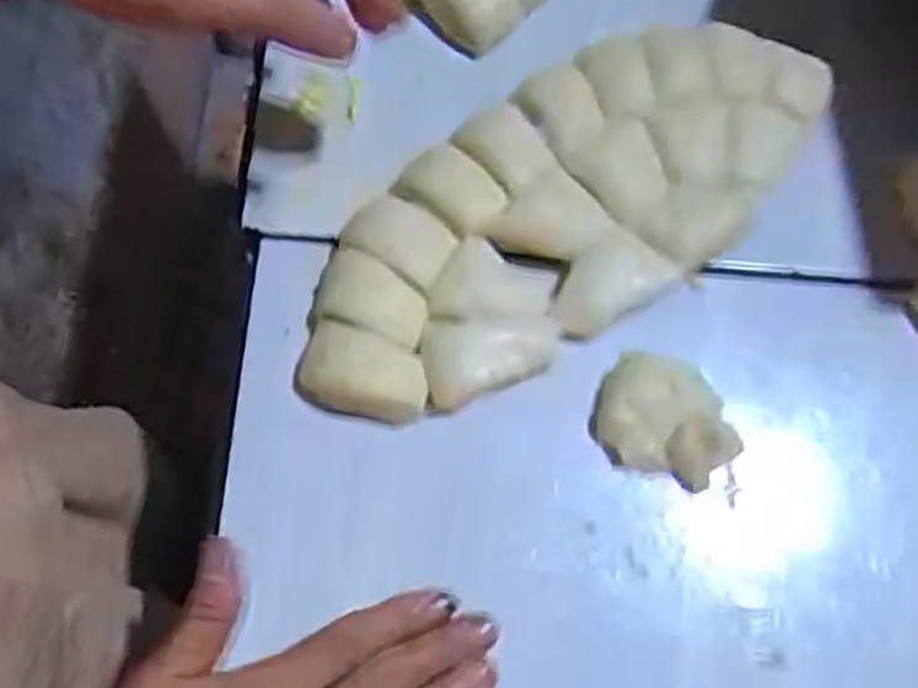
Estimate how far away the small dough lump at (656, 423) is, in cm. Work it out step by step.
Edges: (594, 395), (742, 448)
Physical span ≈ 6.7 cm
Span in pixels = √((742 - 594)² + (448 - 395)²) = 157 px
Focal length ≈ 870 px
Distance = focal length · physical span / span in pixels = 870 · 6.7 / 157 = 37.1 cm
